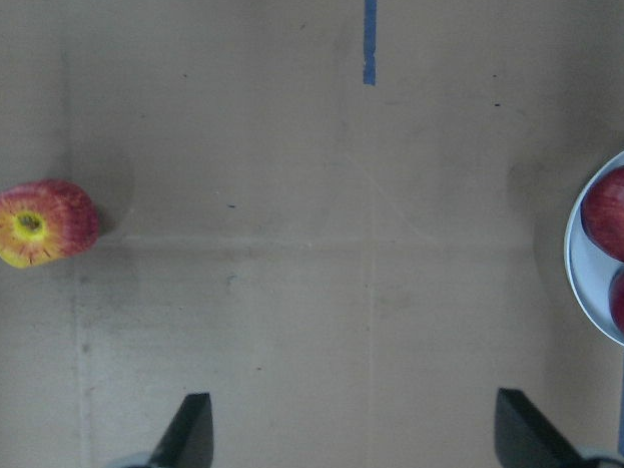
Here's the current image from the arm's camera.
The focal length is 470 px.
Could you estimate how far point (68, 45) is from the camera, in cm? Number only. 38.0
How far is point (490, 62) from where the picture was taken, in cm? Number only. 38.7
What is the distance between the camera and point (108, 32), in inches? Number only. 14.9
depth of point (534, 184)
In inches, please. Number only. 15.6
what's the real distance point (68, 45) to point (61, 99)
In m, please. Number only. 0.044
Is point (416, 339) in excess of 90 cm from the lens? Nope
